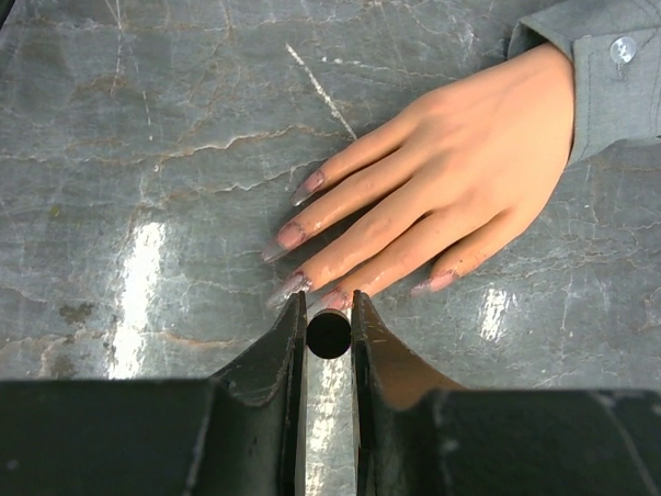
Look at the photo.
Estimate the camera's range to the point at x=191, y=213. Estimated at 20.4 centimetres.
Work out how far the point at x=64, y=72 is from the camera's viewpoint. Depth: 19.1 centimetres.
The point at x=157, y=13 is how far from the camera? Estimated at 19.9 centimetres.
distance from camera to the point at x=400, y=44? Estimated at 22.5 centimetres.
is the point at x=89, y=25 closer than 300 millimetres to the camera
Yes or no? Yes.
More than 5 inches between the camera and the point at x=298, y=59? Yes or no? Yes.
